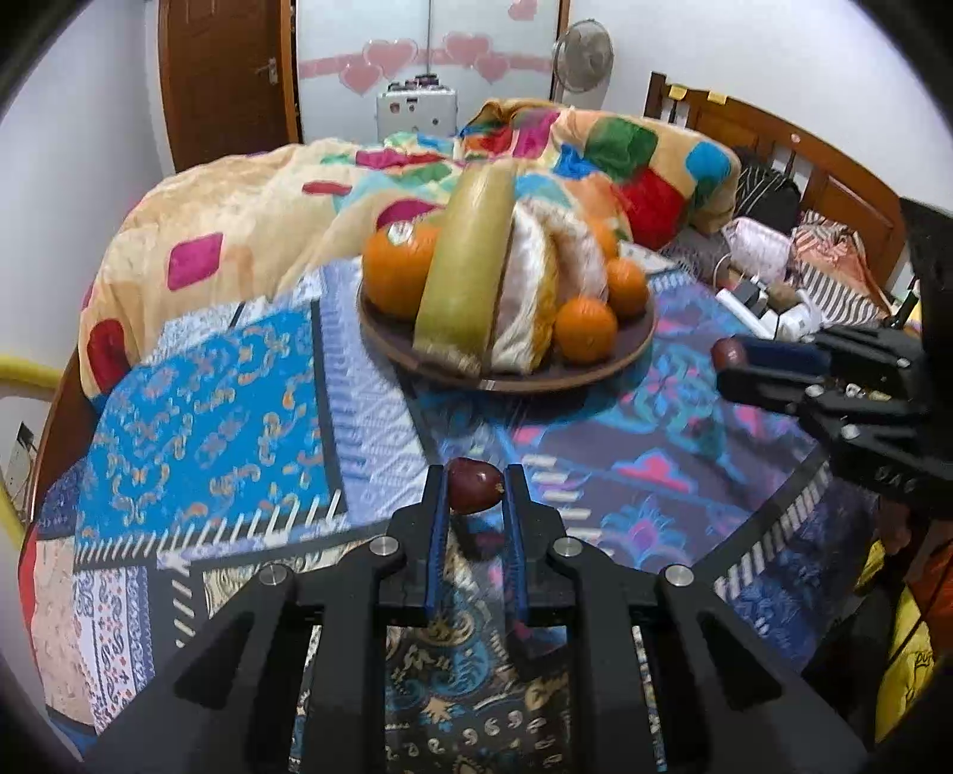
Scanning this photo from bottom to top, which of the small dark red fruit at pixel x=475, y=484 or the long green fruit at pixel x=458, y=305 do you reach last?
the long green fruit

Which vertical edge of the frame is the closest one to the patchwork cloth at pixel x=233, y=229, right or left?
left

